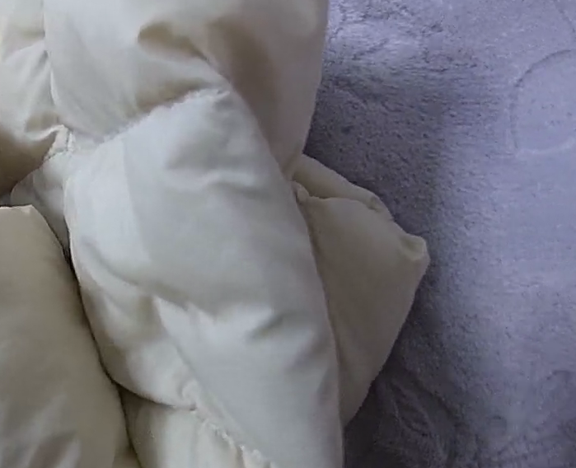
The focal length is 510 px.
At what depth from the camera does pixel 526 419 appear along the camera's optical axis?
10.2 centimetres

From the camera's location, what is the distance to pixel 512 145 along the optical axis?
0.106m

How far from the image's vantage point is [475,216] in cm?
11.0

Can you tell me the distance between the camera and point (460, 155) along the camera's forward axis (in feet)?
0.364

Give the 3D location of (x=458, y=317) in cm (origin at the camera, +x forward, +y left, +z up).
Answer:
(11.2, -4.0, -1.7)

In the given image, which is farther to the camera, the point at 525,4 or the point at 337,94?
the point at 337,94

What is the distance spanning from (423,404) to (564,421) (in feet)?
0.118

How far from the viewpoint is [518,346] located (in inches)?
4.12

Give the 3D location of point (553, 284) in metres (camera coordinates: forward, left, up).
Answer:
(0.102, -0.060, -0.008)

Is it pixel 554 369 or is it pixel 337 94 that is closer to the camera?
pixel 554 369

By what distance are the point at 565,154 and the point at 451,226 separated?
32mm

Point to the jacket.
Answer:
(177, 267)

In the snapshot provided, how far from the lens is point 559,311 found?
10.1 cm

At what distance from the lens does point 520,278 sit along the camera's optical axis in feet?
0.346

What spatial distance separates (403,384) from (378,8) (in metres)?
0.091

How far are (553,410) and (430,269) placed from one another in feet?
0.142

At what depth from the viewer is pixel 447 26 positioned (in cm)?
11.0
